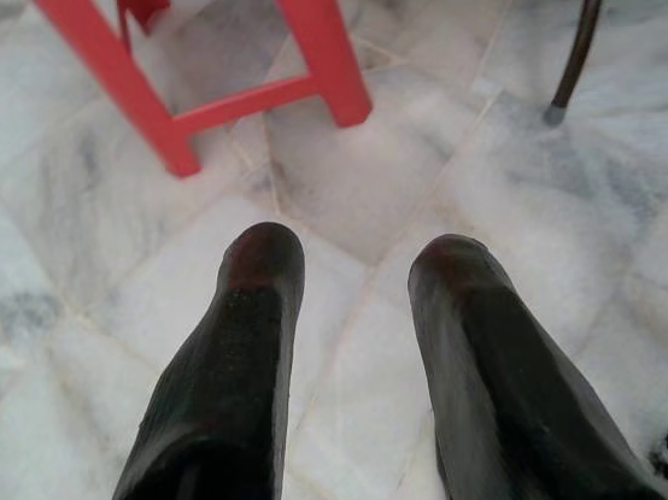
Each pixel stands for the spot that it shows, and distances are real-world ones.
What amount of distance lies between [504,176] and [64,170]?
0.72 meters

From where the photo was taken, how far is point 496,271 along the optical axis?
0.09 meters

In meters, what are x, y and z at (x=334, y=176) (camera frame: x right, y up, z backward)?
(0.001, 0.110, -0.730)

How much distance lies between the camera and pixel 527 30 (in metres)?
0.75

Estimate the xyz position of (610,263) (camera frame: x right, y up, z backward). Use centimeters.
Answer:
(36.5, -1.8, -64.4)

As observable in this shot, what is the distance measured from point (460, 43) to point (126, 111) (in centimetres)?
51.0

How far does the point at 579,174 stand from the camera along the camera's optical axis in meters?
0.68

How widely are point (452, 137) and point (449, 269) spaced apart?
2.200 ft

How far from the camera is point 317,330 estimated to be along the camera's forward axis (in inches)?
26.68

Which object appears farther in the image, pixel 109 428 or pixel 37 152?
pixel 37 152

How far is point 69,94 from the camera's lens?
857 mm

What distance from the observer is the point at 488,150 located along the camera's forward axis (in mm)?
704

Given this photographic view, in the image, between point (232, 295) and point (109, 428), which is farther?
point (109, 428)

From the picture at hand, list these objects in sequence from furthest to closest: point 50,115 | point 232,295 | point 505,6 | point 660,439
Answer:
point 50,115
point 505,6
point 660,439
point 232,295

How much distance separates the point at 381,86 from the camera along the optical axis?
76.0 centimetres

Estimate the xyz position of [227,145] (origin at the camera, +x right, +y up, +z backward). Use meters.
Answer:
(-0.171, 0.168, -0.776)

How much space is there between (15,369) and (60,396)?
95 millimetres

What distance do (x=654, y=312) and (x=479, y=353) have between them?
68.0 cm

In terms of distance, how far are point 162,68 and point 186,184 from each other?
234 mm

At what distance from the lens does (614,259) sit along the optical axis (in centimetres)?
64.5

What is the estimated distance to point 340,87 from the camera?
2.137ft

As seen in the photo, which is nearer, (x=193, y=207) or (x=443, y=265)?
(x=443, y=265)

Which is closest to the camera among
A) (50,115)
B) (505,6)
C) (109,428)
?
(109,428)
